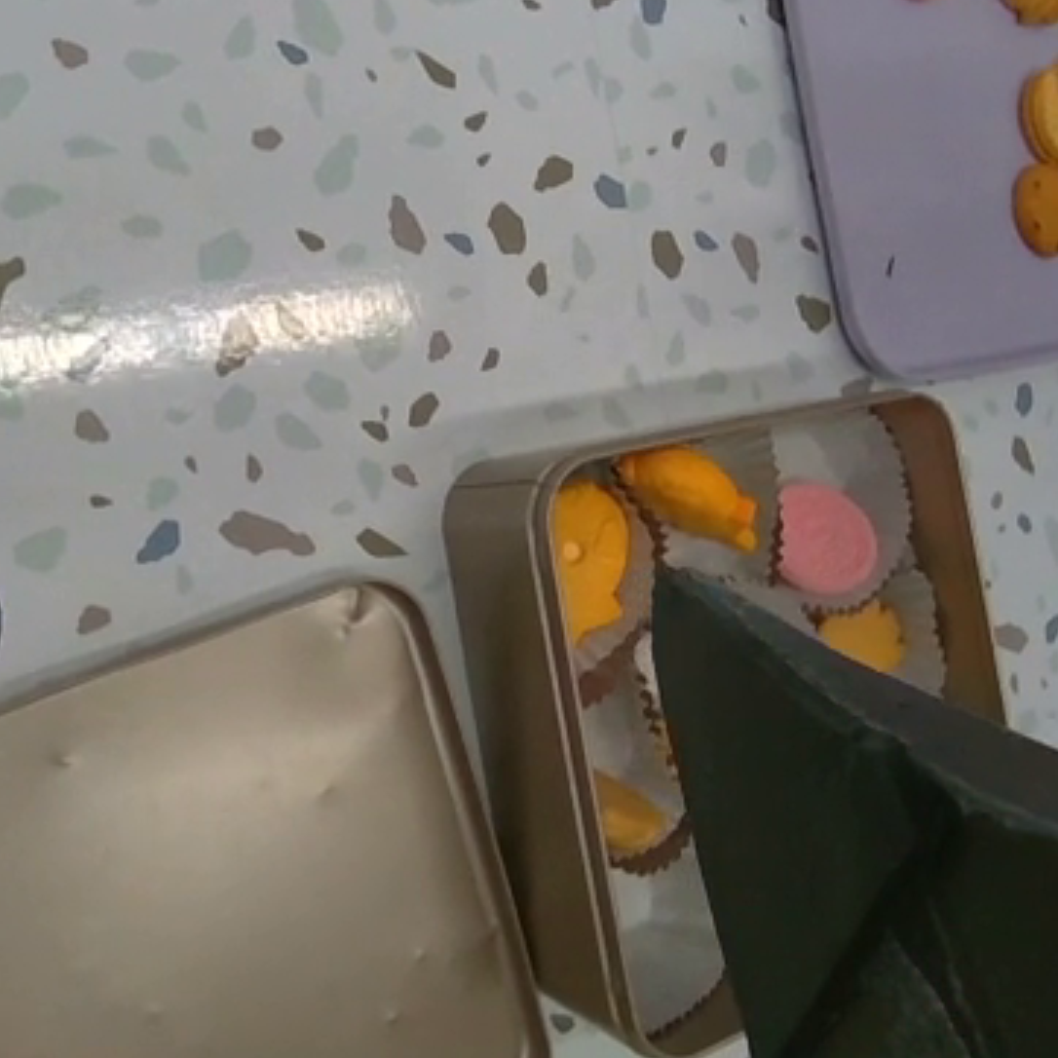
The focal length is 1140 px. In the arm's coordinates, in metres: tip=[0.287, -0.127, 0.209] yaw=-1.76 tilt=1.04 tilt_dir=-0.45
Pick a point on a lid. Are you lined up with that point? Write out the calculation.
Lid: at (223, 875)
Going straight down, the gripper lands at: (62, 577)
Gap right in the picture ≈ 0.050 m
Gap up in the picture ≈ -0.087 m
Picture right, in the arm's axes = (cos(yaw), sin(yaw)) = (cos(-1.76), sin(-1.76)) = (-0.188, -0.982)
Picture up, in the arm's axes = (-sin(yaw), cos(yaw)) = (0.982, -0.188)
Move = gap right × picture right + gap up × picture up = 0.050 × (-0.188, -0.982) + (-0.087) × (0.982, -0.188) = (-0.095, -0.033) m
Goal = tip + move = (0.287, -0.127) + (-0.095, -0.033) = (0.192, -0.160) m
Length of the move = √((-0.095)² + (-0.033)²) = 0.101 m
Lined up (within 0.02 m)? 0.101 ≥ 0.02, so no
